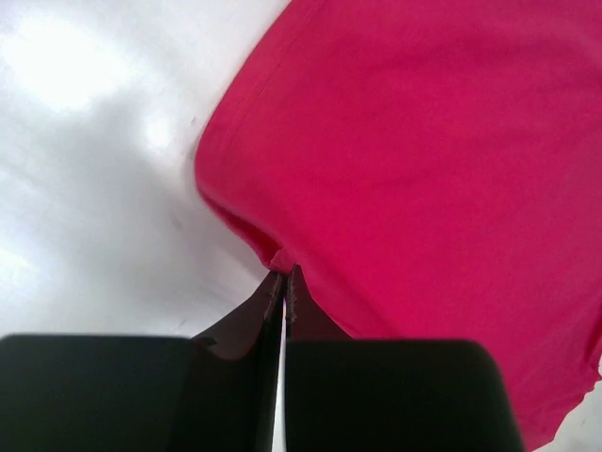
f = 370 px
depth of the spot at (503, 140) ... 325 millimeters.
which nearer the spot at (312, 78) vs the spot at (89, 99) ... The spot at (89, 99).
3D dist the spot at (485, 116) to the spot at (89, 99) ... 291 millimeters.
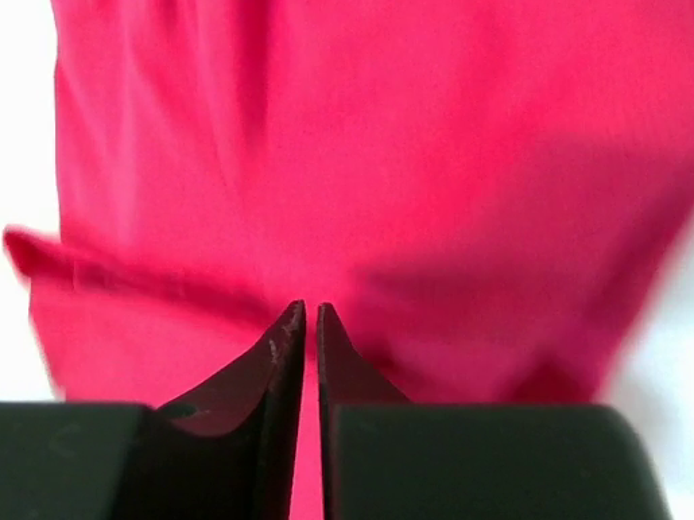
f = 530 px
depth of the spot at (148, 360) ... 211 millimeters.
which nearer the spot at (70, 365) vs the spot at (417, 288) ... The spot at (417, 288).
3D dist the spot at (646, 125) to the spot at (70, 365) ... 235 millimeters.
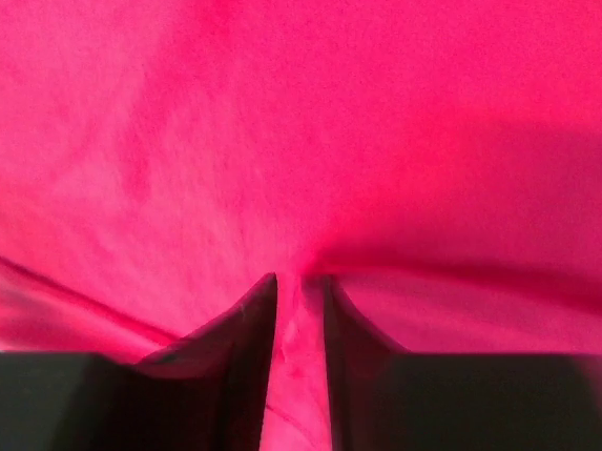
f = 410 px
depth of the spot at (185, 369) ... 73 millimeters.
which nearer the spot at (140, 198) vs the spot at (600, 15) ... The spot at (600, 15).
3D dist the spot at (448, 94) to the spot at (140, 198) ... 136 millimeters.
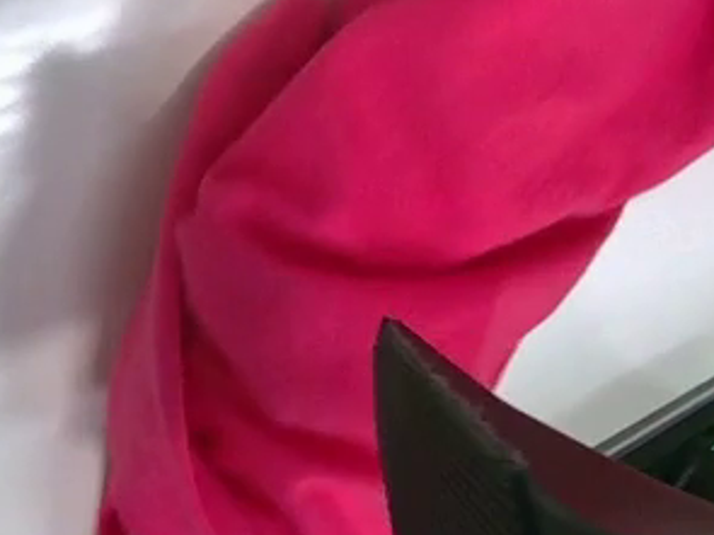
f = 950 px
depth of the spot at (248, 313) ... 190 millimeters.
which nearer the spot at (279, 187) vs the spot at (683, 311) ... The spot at (279, 187).
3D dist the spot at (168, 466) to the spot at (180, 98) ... 78 millimeters.
